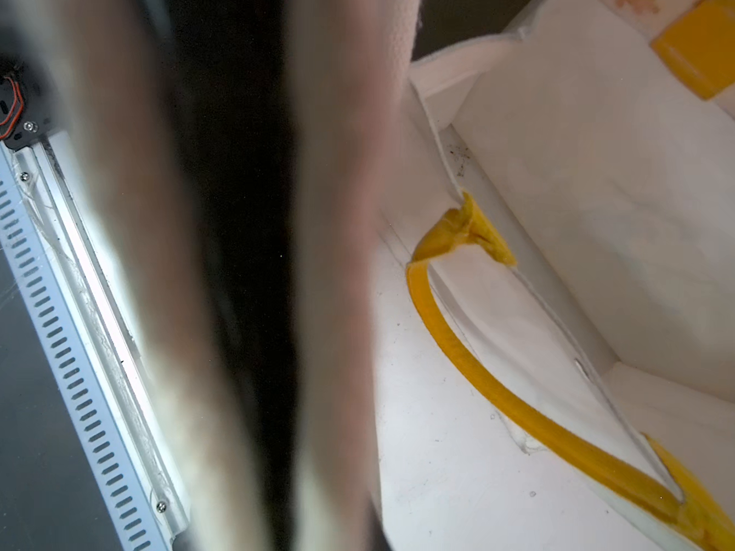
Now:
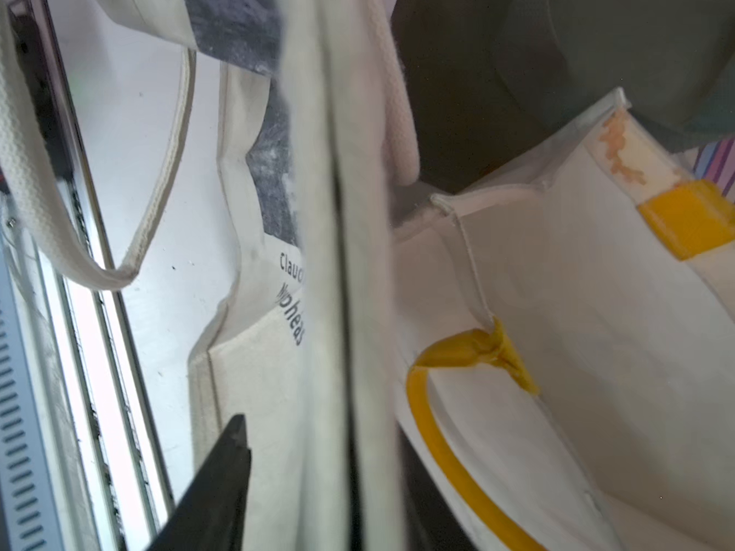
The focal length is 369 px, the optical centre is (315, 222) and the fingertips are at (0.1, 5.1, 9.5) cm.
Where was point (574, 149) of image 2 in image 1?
out of view
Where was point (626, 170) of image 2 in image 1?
out of view
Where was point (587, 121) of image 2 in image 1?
out of view
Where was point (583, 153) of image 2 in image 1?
out of view
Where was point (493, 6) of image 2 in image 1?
out of view
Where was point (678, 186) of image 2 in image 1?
[700, 3]
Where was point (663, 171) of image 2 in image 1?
out of view
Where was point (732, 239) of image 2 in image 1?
out of view
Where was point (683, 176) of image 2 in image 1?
out of view
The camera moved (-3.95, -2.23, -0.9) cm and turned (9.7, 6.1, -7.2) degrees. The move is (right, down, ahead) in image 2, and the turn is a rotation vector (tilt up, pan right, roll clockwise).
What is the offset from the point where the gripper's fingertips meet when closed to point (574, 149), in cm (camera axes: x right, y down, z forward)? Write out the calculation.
Same point in image 1: out of view, so can't triangulate
Estimated depth ~ 25.8 cm
Right of the camera ~ 18.2 cm
Down from the camera ~ -4.8 cm
From the fingertips = (right, down, depth) - fingertips = (18.2, -4.8, 25.8) - (0.1, 5.1, 9.5) = (18.1, -9.9, 16.3) cm
Between the fingers? no
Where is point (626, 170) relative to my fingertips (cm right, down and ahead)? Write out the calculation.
Same point in image 1: out of view, so can't triangulate
Estimated depth ~ 23.7 cm
Right of the camera ~ 20.1 cm
Down from the camera ~ -3.2 cm
From the fingertips = (right, down, depth) - fingertips = (20.1, -3.2, 23.7) - (0.1, 5.1, 9.5) = (20.0, -8.3, 14.2) cm
Between the fingers? no
